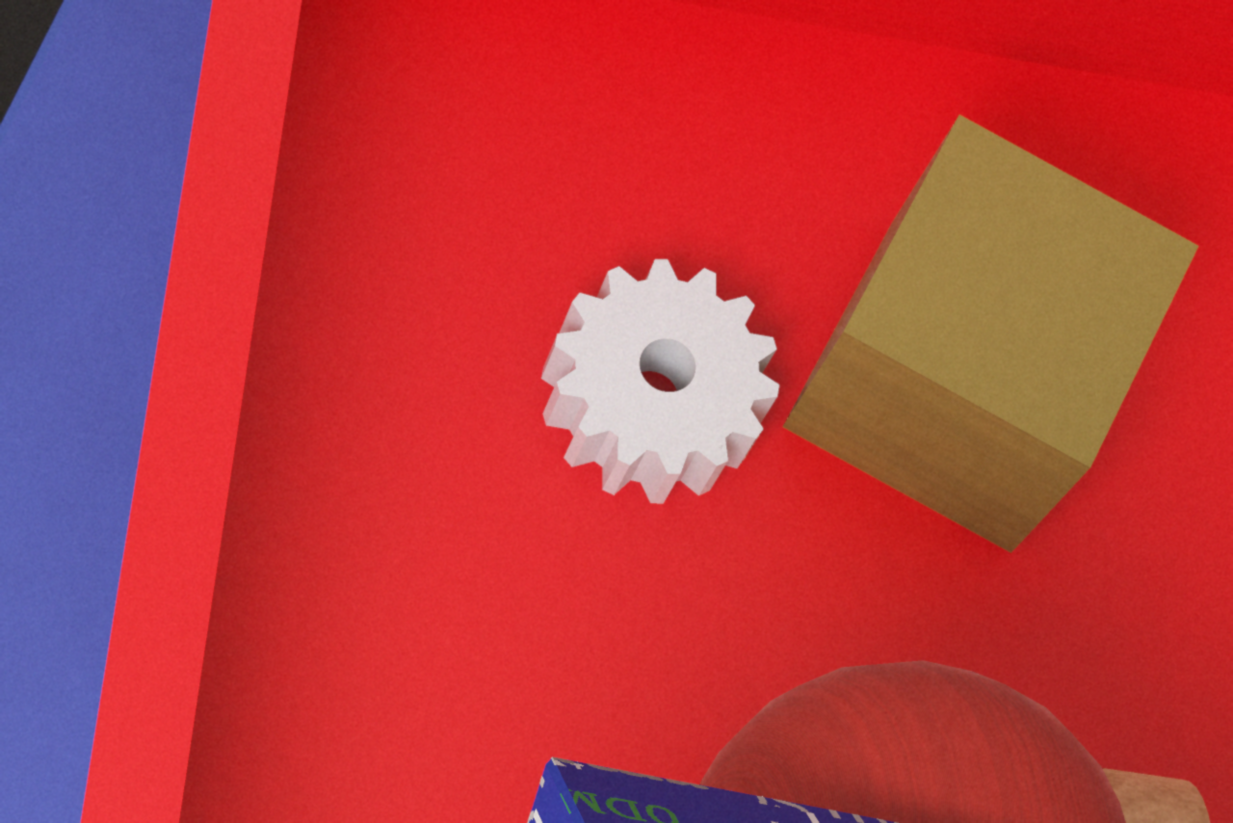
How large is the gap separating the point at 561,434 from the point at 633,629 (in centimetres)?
3.6

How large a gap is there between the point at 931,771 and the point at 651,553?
126 millimetres

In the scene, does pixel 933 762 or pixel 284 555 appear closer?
pixel 933 762

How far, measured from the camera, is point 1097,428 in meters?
0.518

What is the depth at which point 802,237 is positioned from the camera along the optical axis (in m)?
0.570

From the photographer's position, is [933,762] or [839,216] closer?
[933,762]

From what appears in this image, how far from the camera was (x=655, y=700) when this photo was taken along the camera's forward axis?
21.13 inches

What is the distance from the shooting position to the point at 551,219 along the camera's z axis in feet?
1.848

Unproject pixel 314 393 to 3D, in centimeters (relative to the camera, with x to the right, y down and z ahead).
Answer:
(-5.0, -0.3, 54.5)

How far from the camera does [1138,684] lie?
0.552 meters

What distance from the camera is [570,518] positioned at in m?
0.545

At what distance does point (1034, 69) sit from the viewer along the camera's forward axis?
1.935 ft

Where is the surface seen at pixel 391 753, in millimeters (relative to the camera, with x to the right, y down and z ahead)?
(-36, 55, 526)

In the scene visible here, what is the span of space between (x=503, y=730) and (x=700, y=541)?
0.047 m

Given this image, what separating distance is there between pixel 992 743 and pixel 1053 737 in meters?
0.012

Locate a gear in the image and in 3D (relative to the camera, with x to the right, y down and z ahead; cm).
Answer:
[672,348], at (0.9, -1.0, 54.6)

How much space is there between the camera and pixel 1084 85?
1.937 feet
